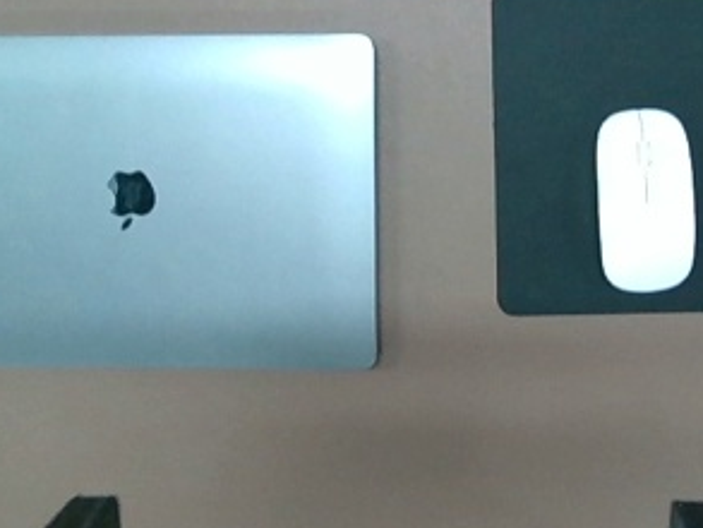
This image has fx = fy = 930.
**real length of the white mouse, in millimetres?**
113

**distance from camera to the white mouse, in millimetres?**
572

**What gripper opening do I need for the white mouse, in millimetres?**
57

